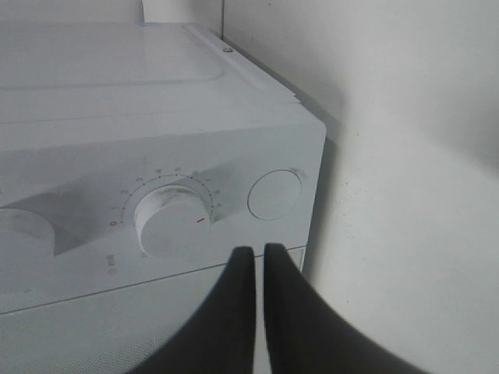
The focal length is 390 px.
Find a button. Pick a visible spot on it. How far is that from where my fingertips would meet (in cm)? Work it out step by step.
Where the fingertips would meet: pixel (250, 274), depth ≈ 12.0 cm
Button: pixel (274, 194), depth ≈ 22.4 cm
Forward = object depth − fingertip depth = 22.4 − 12.0 = 10.4 cm
Right of the fingertips ≈ 1.4 cm
Down from the fingertips ≈ -1.9 cm
Straight-line distance = √(forward² + right² + down²) = √(10.4² + 1.4² + (-1.9)²) = 10.7 cm
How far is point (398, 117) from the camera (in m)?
0.186
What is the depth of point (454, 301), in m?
0.157
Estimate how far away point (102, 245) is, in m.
0.201
